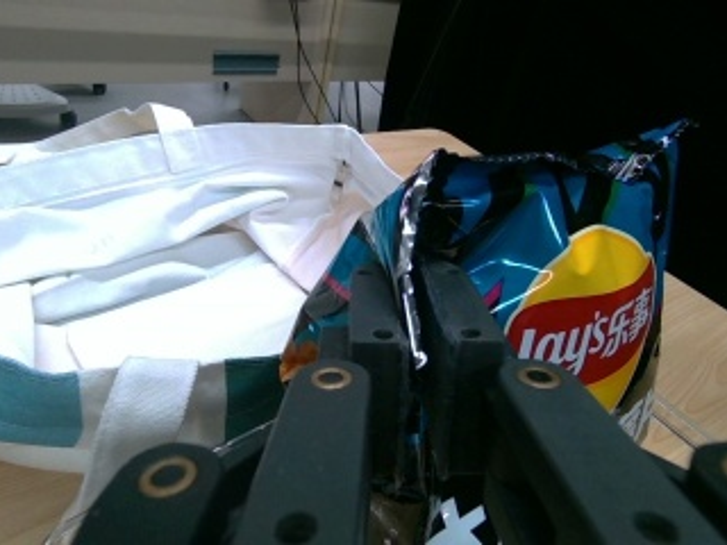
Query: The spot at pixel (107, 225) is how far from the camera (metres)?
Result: 0.322 metres
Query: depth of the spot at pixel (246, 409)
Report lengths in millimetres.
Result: 188 millimetres
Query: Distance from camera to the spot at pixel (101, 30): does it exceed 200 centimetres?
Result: No
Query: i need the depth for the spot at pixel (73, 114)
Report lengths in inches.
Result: 64.5 inches
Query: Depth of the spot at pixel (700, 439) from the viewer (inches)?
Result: 13.2 inches
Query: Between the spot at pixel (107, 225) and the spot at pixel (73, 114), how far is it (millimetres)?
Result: 1628 millimetres
